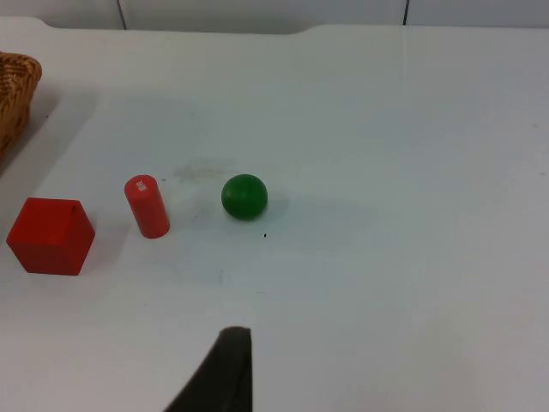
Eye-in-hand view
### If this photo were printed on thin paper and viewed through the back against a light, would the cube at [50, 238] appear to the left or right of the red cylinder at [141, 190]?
right

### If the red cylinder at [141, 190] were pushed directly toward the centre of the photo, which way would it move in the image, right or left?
right

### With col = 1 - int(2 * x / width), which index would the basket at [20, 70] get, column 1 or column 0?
column 1

